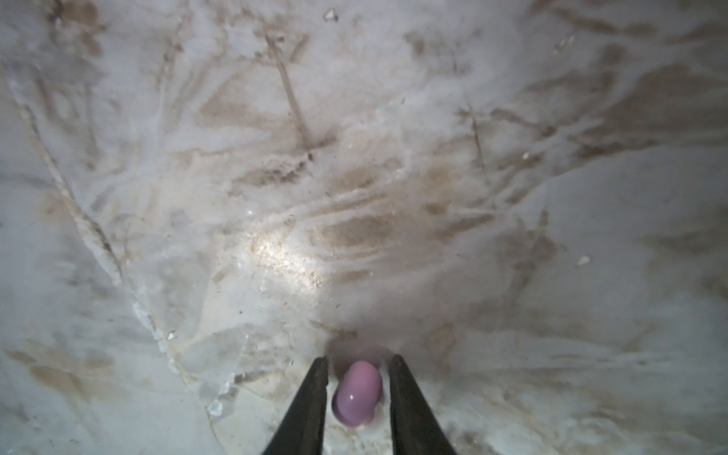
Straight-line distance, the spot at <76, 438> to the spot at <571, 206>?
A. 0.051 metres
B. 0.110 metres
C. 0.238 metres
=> C.
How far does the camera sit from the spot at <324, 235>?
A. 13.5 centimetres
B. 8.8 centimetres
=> B.
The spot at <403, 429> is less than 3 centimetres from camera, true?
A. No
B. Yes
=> A.
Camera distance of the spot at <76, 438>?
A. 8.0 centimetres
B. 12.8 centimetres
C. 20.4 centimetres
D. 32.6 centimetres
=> B.
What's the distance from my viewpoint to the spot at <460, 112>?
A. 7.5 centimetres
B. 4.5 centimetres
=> A.
